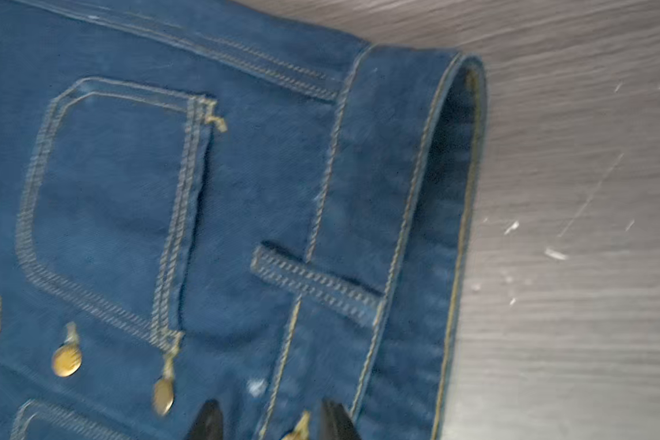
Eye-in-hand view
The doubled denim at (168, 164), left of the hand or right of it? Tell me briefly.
From the hand's current position, the doubled denim at (168, 164) is to the left.

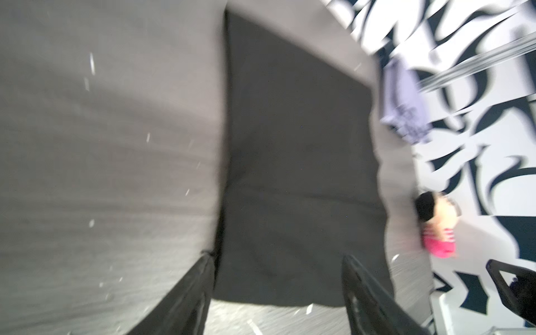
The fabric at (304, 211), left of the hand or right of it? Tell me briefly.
From the hand's current position, the fabric at (304, 211) is to the right.

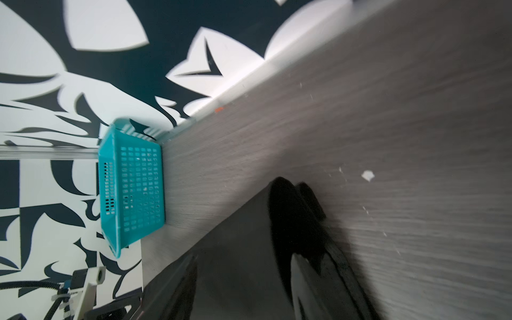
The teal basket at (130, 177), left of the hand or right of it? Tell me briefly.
From the hand's current position, the teal basket at (130, 177) is to the left.

